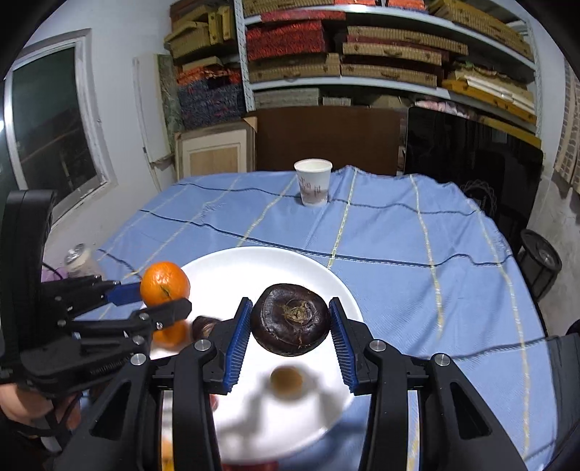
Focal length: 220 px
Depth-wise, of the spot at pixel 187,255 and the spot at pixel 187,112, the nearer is the spot at pixel 187,255.
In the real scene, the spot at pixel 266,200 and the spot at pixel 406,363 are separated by 451 millimeters, point to point.
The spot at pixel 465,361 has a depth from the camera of 167 millimeters.
